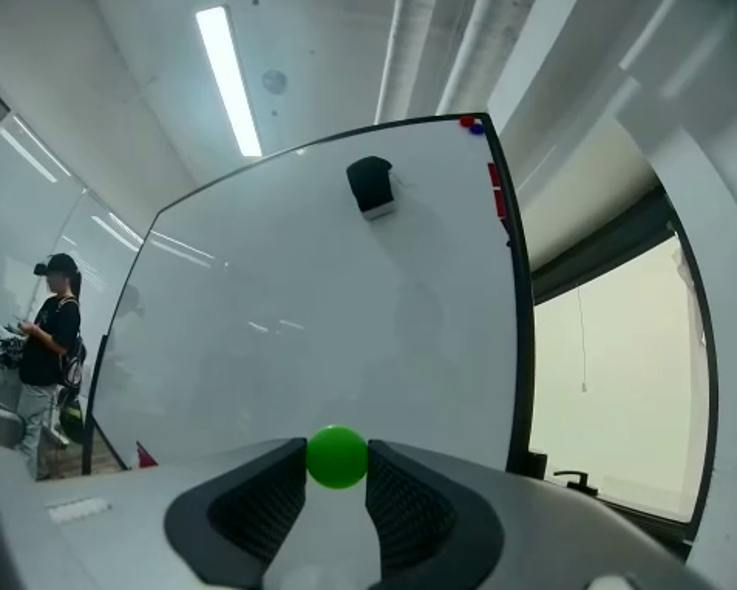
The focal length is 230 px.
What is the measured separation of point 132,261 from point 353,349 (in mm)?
3491

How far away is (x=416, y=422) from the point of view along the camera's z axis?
0.23 m

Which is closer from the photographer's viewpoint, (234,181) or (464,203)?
(464,203)

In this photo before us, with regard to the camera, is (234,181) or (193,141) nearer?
(234,181)

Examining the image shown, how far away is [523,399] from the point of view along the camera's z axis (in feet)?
0.68

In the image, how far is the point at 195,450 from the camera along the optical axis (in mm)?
280

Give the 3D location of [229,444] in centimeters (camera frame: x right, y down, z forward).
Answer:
(-20.8, 22.4, 27.0)

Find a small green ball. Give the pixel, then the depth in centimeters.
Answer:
(337,459), 9.6 centimeters

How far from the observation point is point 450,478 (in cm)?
6.5

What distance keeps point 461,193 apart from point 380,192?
0.386ft

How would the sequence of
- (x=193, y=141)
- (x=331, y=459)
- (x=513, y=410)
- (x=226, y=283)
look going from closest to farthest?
(x=331, y=459) < (x=513, y=410) < (x=226, y=283) < (x=193, y=141)

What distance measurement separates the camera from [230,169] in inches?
101.69

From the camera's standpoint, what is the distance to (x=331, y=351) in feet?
0.95

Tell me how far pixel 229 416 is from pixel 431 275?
36.0cm

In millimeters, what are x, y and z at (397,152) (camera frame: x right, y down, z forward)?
(59, -265, 410)

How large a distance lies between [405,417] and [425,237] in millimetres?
231

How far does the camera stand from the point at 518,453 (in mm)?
187

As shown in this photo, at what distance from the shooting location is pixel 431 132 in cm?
40.9
